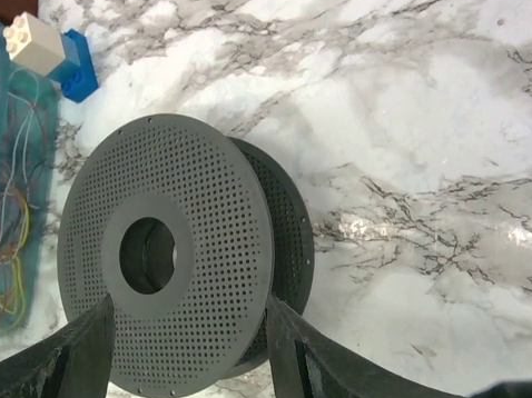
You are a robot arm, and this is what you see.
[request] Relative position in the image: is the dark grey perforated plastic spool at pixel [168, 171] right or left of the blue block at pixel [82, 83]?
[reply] right
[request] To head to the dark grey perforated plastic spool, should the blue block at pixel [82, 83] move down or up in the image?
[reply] down
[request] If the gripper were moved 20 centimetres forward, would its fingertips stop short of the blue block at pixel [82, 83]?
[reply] Yes
